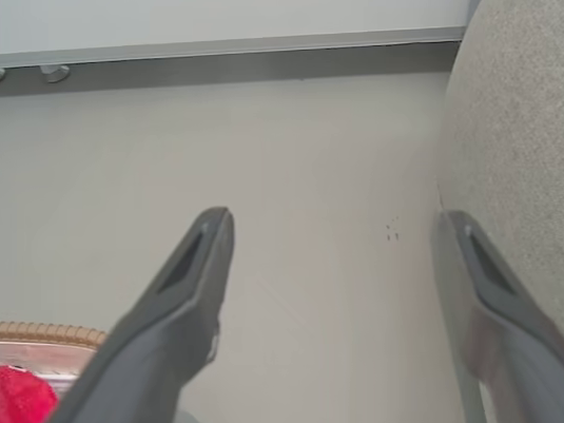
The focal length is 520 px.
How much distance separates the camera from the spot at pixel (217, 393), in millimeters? 468 millimeters.
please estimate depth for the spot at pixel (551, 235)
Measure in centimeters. 21.9 centimeters.
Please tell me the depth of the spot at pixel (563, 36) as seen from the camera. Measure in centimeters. 23.5 centimeters.
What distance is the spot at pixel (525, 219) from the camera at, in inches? 9.5 inches.
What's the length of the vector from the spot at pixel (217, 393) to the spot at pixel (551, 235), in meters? 0.341 meters.
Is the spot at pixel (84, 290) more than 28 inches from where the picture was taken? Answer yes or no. No.
